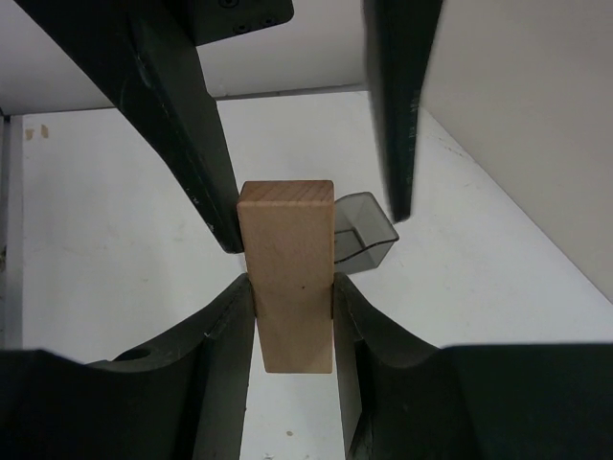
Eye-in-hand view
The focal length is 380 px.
please estimate depth for point [10, 166]
(in m) 0.482 metres
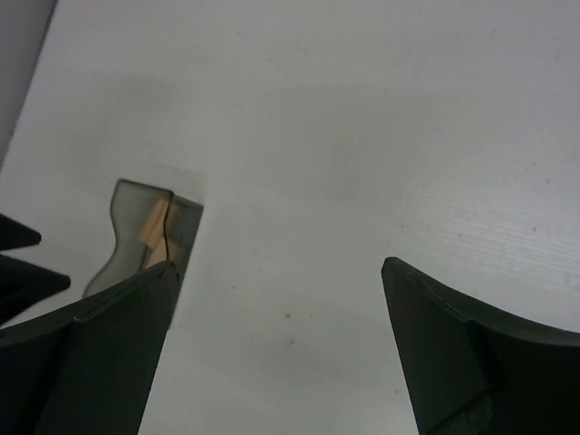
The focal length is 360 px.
please estimate depth for point [295, 395]
(in m) 0.353 metres
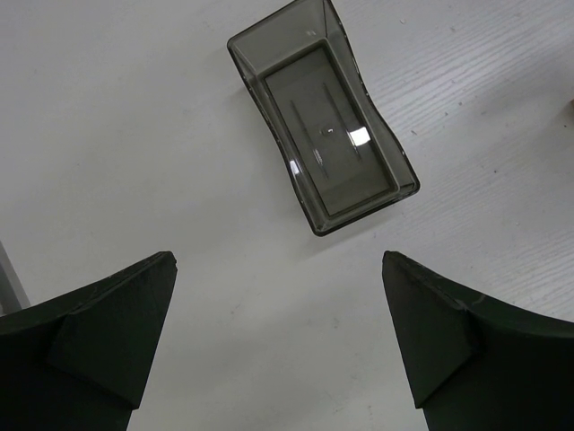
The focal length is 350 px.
please estimate depth for point [491, 44]
(in m) 0.283 metres
